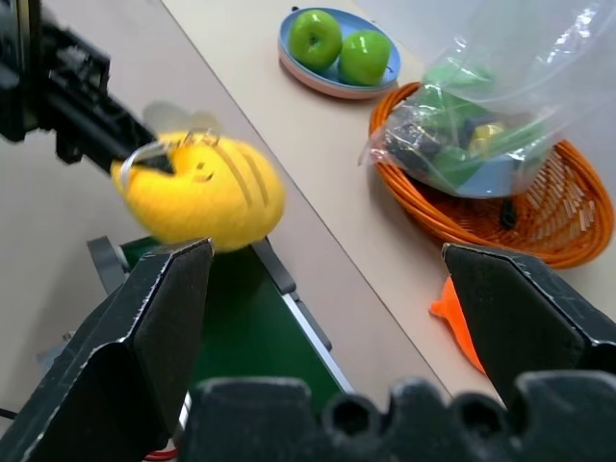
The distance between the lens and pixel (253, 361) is 9 inches.
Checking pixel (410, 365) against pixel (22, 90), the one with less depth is pixel (22, 90).
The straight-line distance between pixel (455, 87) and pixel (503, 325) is 14 inches.
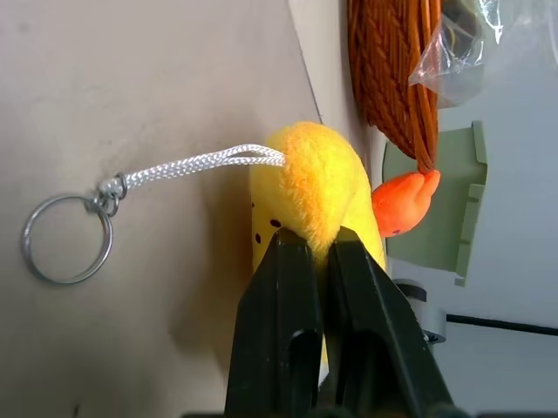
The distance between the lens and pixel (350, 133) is 12 inches.
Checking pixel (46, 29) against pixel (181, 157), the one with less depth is pixel (46, 29).
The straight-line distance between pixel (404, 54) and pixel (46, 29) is 9 inches.
